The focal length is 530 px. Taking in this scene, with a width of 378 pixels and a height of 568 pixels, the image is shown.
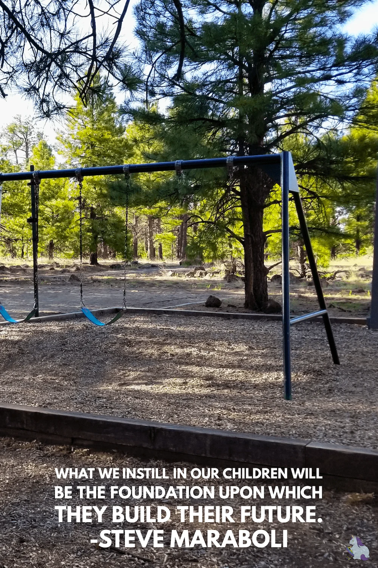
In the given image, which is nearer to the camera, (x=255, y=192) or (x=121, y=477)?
(x=121, y=477)

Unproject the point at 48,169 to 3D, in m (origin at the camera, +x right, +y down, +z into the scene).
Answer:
(-6.42, -5.28, 24.17)

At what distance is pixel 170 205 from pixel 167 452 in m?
6.21

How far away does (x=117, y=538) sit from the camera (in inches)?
78.3

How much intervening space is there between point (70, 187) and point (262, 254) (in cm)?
1563

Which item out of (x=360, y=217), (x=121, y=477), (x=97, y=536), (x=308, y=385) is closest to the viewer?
(x=97, y=536)

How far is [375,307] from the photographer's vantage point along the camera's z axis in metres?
6.29

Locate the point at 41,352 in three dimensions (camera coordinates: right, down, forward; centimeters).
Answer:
(-144, 68, 517)

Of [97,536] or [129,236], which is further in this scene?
[129,236]

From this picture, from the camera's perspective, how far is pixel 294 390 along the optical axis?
378cm

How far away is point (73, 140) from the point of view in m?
20.9

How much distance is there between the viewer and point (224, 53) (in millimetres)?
7301

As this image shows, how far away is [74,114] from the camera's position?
6.54 meters

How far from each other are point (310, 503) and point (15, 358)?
139 inches

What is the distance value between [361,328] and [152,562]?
200 inches

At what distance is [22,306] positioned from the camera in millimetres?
9148

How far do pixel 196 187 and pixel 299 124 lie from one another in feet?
5.82

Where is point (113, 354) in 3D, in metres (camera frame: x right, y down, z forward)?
(-0.73, 0.68, 5.09)

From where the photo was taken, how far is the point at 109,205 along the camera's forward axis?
1978cm

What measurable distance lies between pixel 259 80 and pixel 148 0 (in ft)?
9.75

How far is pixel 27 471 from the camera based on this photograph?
8.55 ft

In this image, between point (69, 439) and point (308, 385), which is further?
point (308, 385)

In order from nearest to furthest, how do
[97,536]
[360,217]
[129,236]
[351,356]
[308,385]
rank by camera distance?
[97,536] < [308,385] < [351,356] < [360,217] < [129,236]
